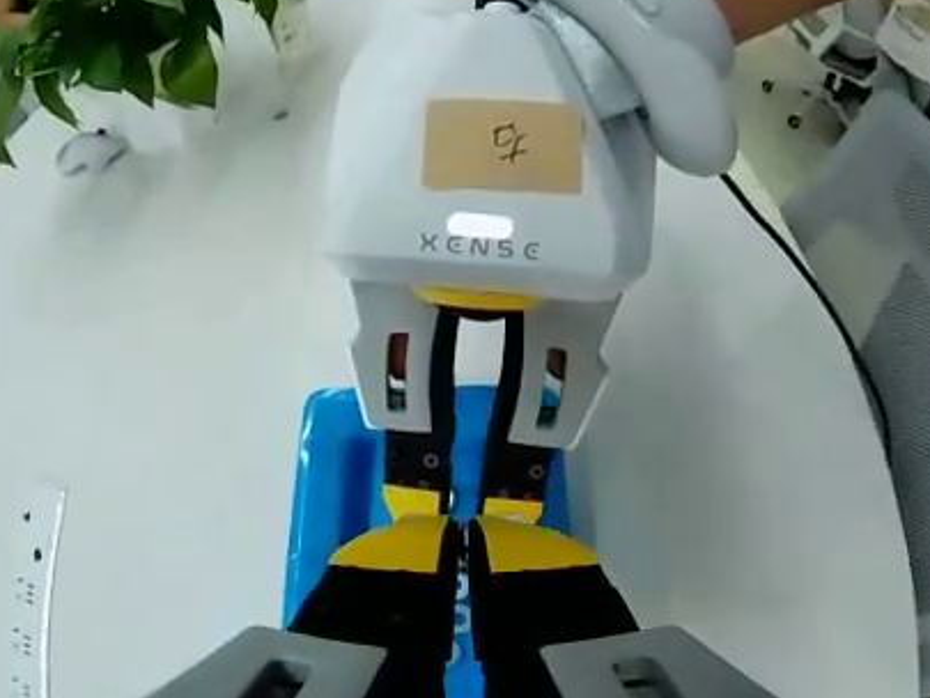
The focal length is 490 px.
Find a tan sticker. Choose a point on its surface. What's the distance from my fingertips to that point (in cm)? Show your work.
Where the fingertips would meet: pixel (474, 525), depth: about 11.6 cm
Tan sticker: pixel (483, 145), depth: about 7.4 cm
Forward = object depth - fingertip depth = 7.4 - 11.6 = -4.2 cm
Right of the fingertips: about 0.0 cm
Down from the fingertips: about -8.3 cm
Total distance = sqrt(forward^2 + right^2 + down^2) = sqrt((-4.2)^2 + 0.0^2 + (-8.3)^2) = 9.3 cm
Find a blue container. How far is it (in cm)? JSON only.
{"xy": [341, 455], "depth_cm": 24.7}
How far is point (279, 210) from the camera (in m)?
0.392
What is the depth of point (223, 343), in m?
0.311
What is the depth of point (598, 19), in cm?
6.8
